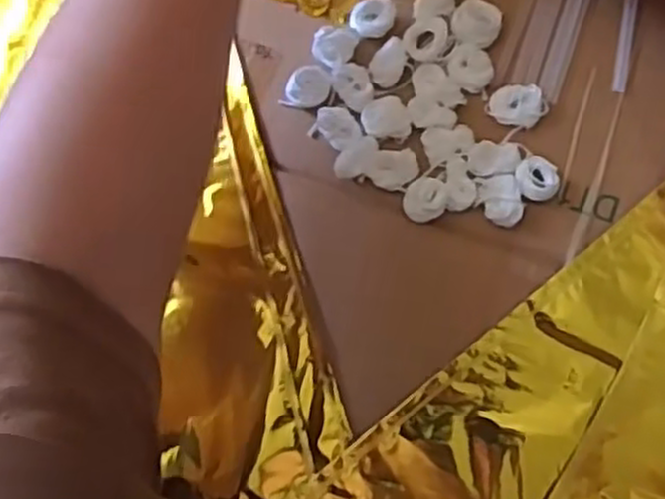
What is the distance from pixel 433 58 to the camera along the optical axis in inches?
15.15

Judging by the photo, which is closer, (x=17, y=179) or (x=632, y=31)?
(x=17, y=179)

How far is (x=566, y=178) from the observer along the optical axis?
1.236ft

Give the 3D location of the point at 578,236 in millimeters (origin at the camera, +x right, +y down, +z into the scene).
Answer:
(116, -6, 371)

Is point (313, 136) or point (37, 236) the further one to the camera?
point (313, 136)

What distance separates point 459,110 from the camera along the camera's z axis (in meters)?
0.381

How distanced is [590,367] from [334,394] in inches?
4.78

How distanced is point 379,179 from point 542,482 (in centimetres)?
16.4

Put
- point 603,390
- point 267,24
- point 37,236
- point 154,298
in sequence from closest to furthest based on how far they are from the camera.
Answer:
point 37,236, point 154,298, point 603,390, point 267,24

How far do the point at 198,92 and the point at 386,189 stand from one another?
120mm

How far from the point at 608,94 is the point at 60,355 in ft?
0.924

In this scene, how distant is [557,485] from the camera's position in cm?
36.0

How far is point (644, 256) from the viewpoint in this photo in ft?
1.194

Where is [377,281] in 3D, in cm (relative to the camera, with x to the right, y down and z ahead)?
(2.2, 1.6, 38.1)

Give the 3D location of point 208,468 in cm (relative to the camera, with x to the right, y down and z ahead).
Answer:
(-6.1, 10.8, 37.2)

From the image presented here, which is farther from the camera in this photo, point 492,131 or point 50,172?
point 492,131

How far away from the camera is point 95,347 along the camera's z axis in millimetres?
249

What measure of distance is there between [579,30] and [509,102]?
0.051m

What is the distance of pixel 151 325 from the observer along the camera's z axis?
0.980 feet

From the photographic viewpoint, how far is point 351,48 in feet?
1.271

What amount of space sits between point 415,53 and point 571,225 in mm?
112

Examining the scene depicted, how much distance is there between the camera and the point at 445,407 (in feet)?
1.207

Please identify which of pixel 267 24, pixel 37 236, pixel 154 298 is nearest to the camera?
pixel 37 236
